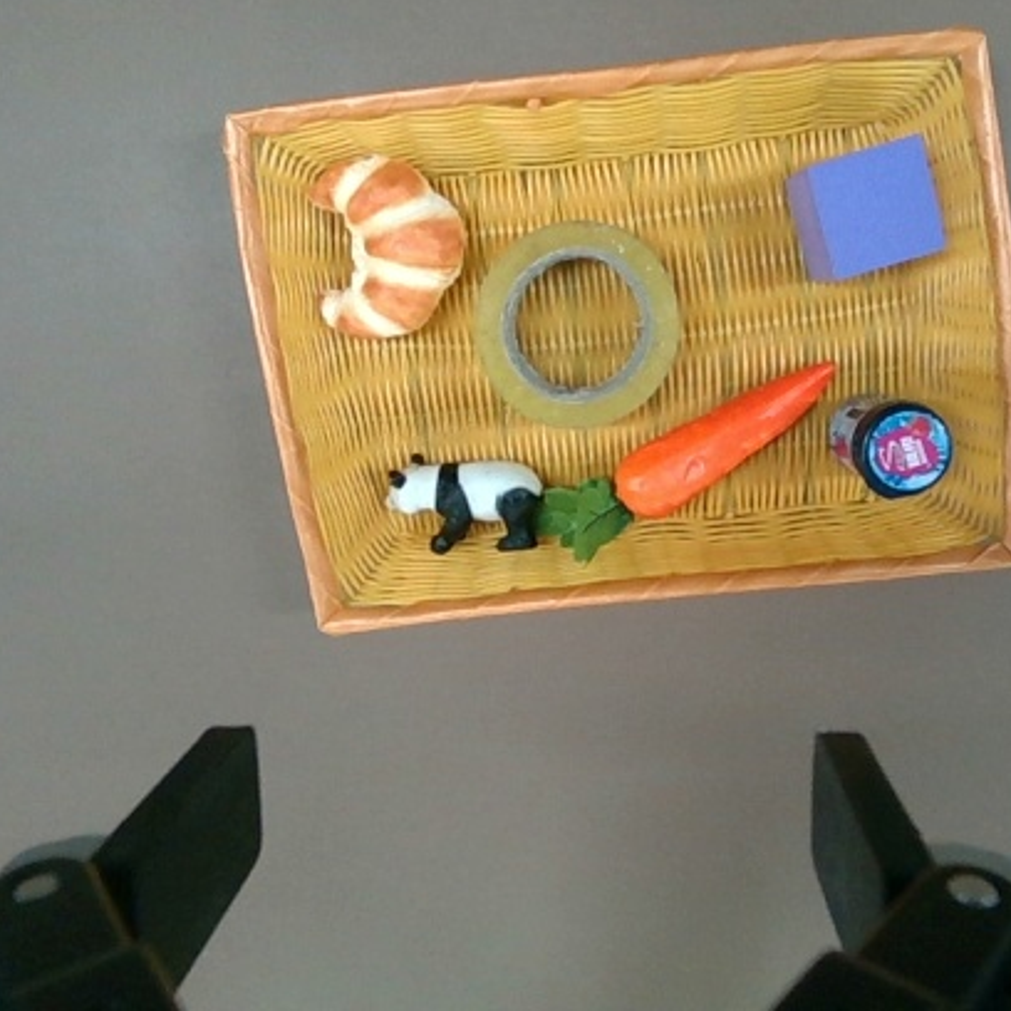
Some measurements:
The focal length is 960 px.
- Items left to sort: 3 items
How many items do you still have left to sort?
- 3 items
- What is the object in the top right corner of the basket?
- It is a purple block.
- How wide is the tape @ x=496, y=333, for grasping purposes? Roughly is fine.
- 11 cm
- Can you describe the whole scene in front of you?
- A rectangular woven basket lies on a plain grey surface, towards the top right of the view. Inside it are a croissant, a roll of tape, a purple block, a carrot, a panda figure and a small jar with a dark-rimmed, colourful top. The two dark fingers of my gripper are open at the bottom of the view.
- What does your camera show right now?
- A yellow woven basket with an orange rim sits on a grey surface, holding a handful of small objects including a croissant and a carrot.
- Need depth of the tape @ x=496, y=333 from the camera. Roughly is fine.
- 52 cm
